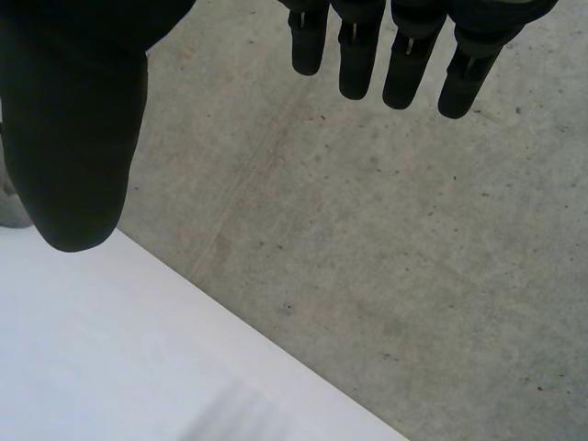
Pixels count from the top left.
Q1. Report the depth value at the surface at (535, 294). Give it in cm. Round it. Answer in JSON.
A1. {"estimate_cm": 61}

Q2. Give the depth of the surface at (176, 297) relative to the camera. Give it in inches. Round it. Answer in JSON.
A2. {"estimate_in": 26}

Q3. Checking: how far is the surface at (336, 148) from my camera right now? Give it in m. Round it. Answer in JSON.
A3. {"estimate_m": 0.69}

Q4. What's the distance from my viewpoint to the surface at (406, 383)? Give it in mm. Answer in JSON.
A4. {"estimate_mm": 659}

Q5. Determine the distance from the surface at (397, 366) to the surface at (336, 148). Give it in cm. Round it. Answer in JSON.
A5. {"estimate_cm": 42}

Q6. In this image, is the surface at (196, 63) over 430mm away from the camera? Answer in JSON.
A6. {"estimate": true}

